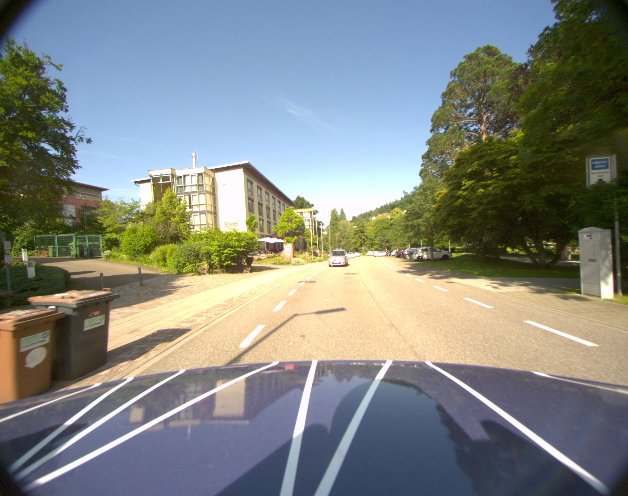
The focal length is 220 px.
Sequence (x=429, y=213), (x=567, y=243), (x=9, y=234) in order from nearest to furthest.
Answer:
(x=9, y=234)
(x=567, y=243)
(x=429, y=213)

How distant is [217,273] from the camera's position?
47.3 ft

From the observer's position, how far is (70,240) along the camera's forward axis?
883 inches

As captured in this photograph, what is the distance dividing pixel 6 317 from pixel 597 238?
51.4 feet

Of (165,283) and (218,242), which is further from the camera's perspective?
(218,242)

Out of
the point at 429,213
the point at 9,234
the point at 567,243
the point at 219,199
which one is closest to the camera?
the point at 9,234

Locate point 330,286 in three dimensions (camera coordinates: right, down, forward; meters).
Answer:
(0.69, 1.60, 9.82)

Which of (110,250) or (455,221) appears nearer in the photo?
(455,221)

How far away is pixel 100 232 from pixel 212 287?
2195 centimetres

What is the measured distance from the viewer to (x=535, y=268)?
13.4 metres

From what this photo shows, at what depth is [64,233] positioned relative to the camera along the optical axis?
74.0 ft

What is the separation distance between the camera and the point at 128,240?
1722 centimetres

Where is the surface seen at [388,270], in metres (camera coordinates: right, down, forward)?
(5.55, 1.50, 16.61)

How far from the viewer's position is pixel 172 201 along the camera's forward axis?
22.3m

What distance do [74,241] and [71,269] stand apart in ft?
25.6

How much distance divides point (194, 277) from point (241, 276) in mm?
2689

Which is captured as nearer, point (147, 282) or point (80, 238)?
point (147, 282)

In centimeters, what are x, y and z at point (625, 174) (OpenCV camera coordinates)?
(785, -191, 558)

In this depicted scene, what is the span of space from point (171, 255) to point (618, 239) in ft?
64.5

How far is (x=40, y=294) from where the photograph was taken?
7.36 metres

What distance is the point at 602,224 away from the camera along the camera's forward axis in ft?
19.1

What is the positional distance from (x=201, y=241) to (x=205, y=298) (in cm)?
866

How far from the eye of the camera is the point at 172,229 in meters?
21.1
